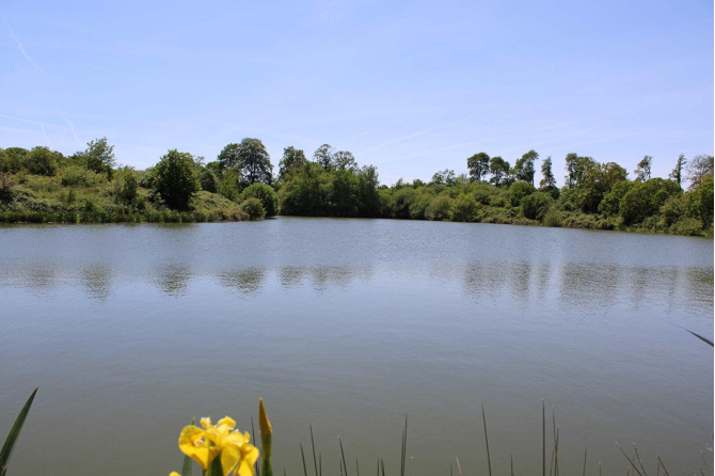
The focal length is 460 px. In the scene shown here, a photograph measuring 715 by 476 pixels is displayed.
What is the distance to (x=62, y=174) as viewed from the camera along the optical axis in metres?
31.9

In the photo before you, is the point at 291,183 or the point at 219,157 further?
the point at 219,157

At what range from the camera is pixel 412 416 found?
14.2 feet

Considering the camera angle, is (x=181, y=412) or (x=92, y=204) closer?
(x=181, y=412)

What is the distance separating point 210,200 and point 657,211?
42.5 m

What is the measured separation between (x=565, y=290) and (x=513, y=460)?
828 centimetres

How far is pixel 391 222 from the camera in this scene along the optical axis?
5038 cm

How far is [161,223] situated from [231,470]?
104ft

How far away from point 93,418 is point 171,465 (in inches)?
42.4

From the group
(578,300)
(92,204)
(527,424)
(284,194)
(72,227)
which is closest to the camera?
(527,424)

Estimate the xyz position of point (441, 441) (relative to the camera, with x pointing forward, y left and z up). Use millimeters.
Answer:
(3943, -711, -1724)

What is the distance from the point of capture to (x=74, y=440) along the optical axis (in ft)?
12.3

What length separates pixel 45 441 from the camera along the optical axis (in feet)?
12.3

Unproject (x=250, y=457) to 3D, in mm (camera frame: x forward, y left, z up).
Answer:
(575, 133, -271)

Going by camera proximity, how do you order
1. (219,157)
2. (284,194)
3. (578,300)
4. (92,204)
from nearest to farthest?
1. (578,300)
2. (92,204)
3. (284,194)
4. (219,157)

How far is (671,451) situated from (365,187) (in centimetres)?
6143

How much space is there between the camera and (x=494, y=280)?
12.3 m

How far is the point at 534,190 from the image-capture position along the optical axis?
63688 millimetres

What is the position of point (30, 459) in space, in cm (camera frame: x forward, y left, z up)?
(354, 249, -169)

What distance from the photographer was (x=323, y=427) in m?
4.11

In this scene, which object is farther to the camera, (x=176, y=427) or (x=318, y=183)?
(x=318, y=183)

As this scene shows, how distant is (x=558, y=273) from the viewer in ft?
46.2

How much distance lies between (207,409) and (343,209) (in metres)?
59.1
